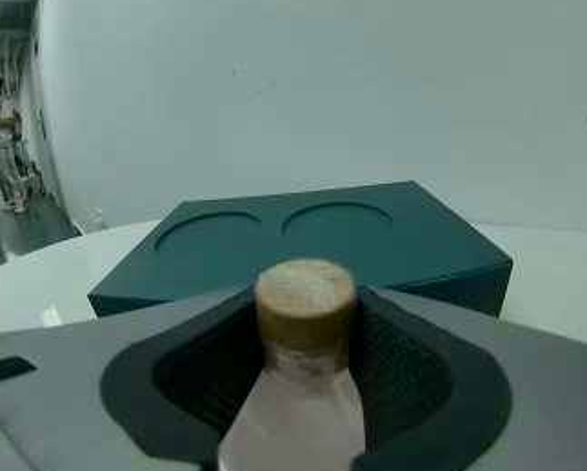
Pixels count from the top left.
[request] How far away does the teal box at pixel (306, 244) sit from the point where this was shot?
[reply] 7.1 inches
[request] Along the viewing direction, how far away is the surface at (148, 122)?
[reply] 26.6 inches
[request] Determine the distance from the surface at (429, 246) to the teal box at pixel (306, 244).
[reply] 3.0 inches
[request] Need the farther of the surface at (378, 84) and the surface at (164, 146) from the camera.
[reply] the surface at (164, 146)
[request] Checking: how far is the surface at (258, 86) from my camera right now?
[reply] 15.8 inches
